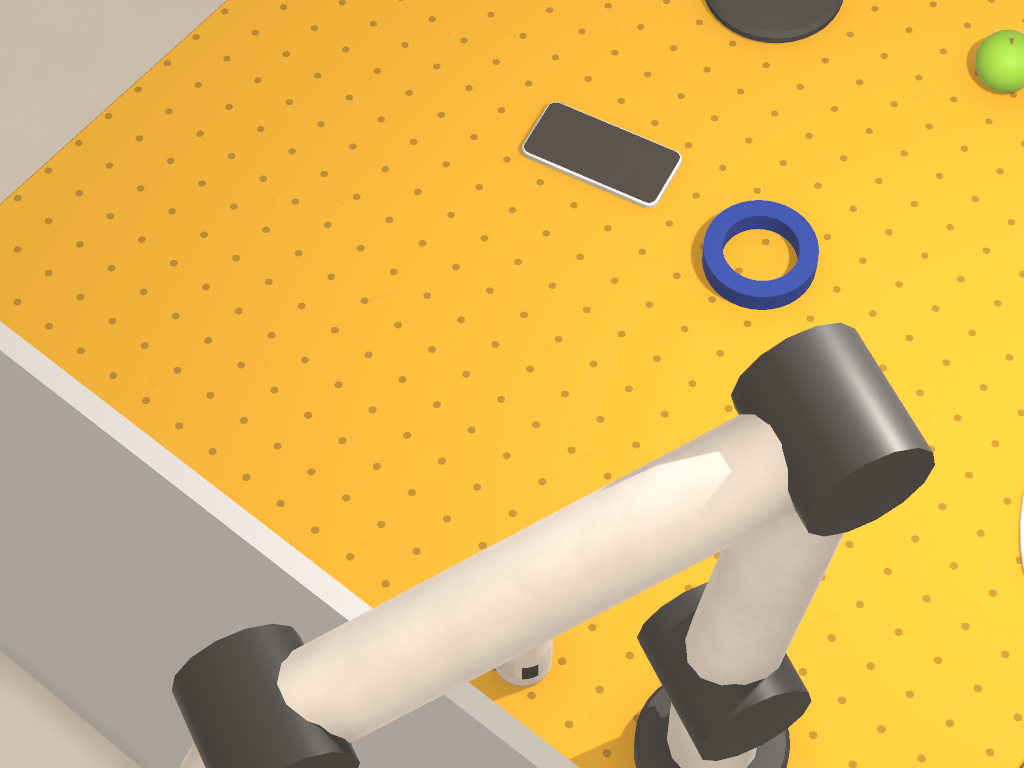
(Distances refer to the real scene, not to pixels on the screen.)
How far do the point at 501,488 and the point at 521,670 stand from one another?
0.208 meters

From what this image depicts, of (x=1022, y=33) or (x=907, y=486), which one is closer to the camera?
(x=907, y=486)

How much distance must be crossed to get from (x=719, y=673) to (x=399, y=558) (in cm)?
43.2

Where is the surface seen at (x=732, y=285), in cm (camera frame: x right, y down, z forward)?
(21.5, -9.6, 256.6)

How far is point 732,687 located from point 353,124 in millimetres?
837

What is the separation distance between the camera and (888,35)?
9.013ft

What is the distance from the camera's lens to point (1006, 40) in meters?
2.670

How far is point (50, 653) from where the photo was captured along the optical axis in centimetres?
289.7

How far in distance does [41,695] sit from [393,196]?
79.7 cm

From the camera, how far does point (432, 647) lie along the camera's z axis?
1898 mm

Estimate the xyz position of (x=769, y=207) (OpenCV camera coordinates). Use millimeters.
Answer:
(255, -175, 2612)

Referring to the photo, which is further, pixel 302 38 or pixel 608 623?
pixel 302 38

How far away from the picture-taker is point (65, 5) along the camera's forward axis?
3.545m

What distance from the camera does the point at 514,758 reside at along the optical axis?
2027 mm

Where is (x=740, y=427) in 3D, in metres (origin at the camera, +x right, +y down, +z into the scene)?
(0.163, 0.031, 1.874)

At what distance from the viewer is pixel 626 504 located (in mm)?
1878

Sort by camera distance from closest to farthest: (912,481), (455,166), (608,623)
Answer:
(912,481), (608,623), (455,166)

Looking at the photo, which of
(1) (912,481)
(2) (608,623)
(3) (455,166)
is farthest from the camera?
(3) (455,166)

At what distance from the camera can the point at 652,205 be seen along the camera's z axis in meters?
2.636

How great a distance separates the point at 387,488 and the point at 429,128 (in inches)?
16.39

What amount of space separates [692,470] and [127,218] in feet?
3.122

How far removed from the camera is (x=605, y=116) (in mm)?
2698
